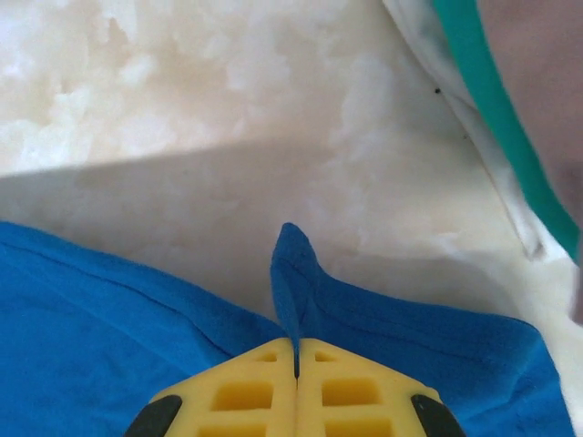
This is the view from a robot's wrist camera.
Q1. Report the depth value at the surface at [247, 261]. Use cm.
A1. 15.9

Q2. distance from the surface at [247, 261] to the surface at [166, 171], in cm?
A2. 5.5

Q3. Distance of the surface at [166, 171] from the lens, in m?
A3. 0.161

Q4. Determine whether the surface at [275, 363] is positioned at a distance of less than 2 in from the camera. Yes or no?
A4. No

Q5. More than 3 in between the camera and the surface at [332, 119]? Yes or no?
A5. Yes

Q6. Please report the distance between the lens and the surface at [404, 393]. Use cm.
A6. 6.4

